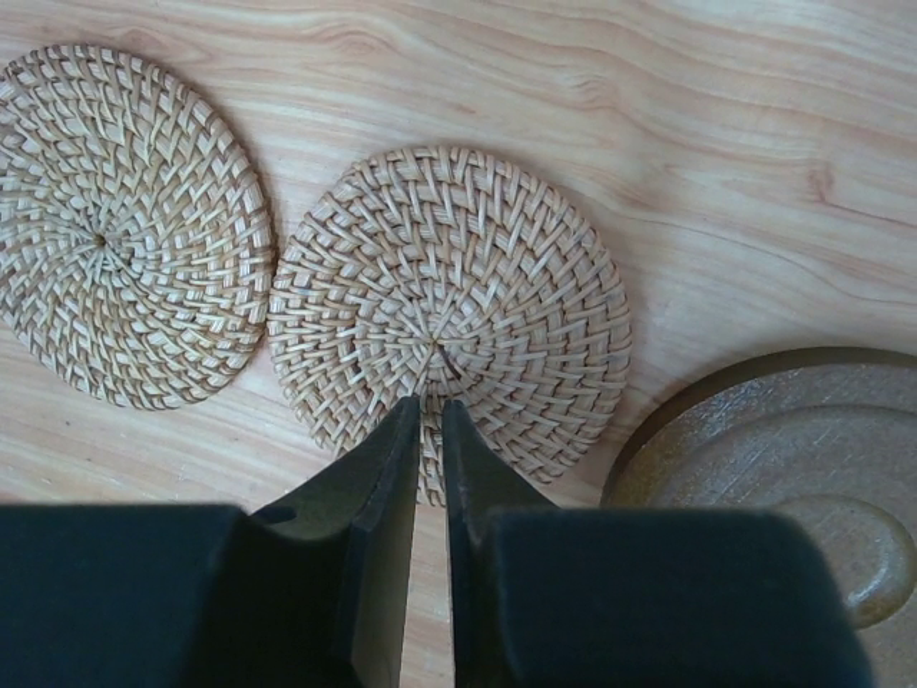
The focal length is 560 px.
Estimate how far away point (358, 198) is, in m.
0.141
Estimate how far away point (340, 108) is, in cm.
14.1
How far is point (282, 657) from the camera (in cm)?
4.8
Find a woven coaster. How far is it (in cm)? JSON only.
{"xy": [473, 307], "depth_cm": 14.2}
